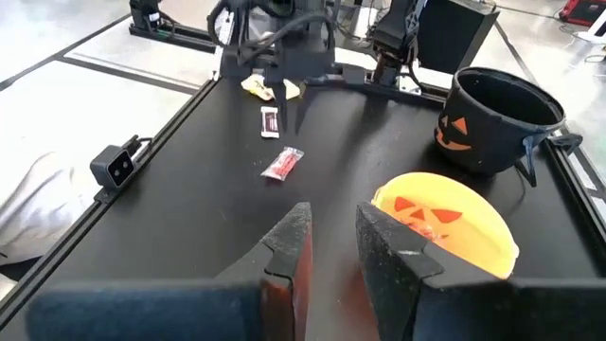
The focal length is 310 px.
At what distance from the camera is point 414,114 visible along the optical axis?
66.7cm

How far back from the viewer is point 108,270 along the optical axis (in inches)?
14.03

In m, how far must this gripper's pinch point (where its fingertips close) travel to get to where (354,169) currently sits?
0.424

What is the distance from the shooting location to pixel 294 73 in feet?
1.256

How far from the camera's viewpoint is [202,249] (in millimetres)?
390

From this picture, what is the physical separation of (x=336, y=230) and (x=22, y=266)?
628 mm

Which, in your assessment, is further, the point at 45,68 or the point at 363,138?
the point at 45,68

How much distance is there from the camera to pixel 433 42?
2.425m

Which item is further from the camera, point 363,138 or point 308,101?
point 308,101

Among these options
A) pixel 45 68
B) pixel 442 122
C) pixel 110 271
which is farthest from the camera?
pixel 45 68

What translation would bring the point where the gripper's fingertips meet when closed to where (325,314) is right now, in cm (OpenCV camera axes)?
(1.6, 15.0, 24.5)

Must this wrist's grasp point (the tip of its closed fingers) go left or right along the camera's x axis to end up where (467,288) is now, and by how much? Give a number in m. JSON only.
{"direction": "right", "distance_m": 0.016}

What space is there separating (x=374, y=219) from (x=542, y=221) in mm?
556

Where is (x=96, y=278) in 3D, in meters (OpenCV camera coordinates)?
(-0.236, 0.126, 0.348)

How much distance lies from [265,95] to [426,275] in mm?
610

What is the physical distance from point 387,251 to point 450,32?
2.710 m

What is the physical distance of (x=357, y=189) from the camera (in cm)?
49.3

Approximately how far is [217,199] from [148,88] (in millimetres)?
1830

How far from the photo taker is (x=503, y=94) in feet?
1.866

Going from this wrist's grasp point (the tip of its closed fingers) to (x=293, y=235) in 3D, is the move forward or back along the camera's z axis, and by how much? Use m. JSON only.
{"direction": "back", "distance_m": 0.031}

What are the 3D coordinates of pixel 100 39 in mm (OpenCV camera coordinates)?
(-1529, -981, 2309)

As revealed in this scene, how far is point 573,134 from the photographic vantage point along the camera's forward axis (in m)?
0.630

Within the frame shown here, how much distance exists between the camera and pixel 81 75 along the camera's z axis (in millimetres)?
1977

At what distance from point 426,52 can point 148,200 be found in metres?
2.608

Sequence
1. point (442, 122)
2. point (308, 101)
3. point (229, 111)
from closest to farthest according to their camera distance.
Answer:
point (442, 122) → point (229, 111) → point (308, 101)

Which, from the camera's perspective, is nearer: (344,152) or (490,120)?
(490,120)

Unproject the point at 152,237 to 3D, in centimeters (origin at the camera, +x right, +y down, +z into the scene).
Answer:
(-19.2, 8.8, 39.3)
